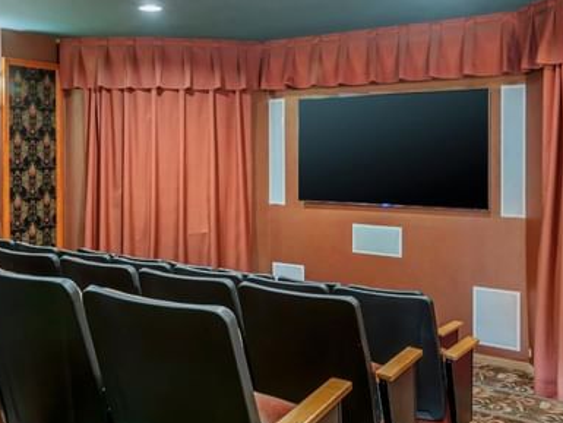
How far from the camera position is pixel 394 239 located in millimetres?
5676

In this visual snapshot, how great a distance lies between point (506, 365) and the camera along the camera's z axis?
5.15 m

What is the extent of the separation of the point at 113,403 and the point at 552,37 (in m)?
3.99

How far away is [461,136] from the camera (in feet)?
17.6

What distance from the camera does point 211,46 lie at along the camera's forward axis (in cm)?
607

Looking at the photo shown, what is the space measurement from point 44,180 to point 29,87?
2.89 feet

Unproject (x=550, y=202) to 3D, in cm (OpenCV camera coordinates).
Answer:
(180, -6, 448)

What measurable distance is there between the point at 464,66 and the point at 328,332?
3.70 metres

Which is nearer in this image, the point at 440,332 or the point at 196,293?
the point at 196,293

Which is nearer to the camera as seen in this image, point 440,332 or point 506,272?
point 440,332

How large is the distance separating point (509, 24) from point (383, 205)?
1.75 metres

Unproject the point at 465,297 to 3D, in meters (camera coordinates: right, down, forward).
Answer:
(1.50, 0.71, 5.37)

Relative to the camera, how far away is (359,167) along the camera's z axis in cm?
579

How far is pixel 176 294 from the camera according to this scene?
2.37 meters

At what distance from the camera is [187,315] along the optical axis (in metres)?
1.39

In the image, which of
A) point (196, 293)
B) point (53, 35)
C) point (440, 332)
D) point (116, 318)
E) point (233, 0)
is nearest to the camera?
point (116, 318)

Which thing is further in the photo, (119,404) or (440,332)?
(440,332)

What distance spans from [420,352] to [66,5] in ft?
12.0

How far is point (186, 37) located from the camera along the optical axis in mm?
5908

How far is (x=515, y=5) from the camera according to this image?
15.8ft

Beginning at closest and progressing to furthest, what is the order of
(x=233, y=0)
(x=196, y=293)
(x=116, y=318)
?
(x=116, y=318), (x=196, y=293), (x=233, y=0)

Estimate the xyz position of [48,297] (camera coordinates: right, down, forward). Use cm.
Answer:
(-63, 23, 163)

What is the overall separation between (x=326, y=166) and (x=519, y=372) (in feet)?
7.71
